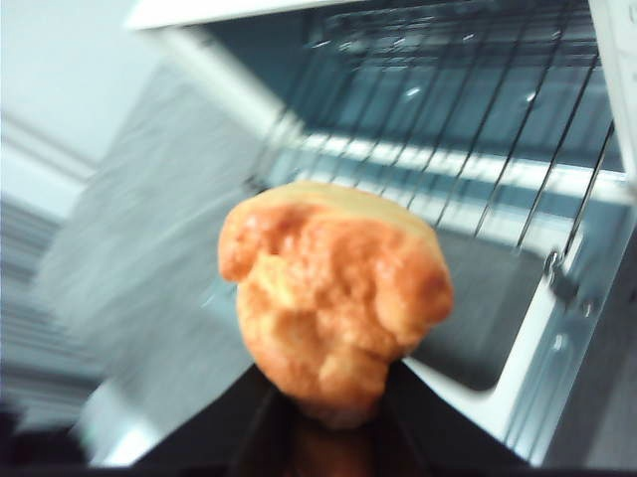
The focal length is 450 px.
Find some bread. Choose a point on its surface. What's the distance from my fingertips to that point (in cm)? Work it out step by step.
Where the fingertips would meet: pixel (329, 344), depth ≈ 12.3 cm
Bread: pixel (332, 294), depth ≈ 8.1 cm
Ahead = object depth - fingertip depth = 8.1 - 12.3 = -4.2 cm
Right of the fingertips ≈ 0.0 cm
Down from the fingertips ≈ -1.9 cm
Straight-line distance = √(ahead² + right² + down²) = √((-4.2)² + 0.0² + (-1.9)²) = 4.6 cm
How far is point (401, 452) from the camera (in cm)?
7.6
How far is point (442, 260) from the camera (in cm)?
8.9
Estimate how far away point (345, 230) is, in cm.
8.4
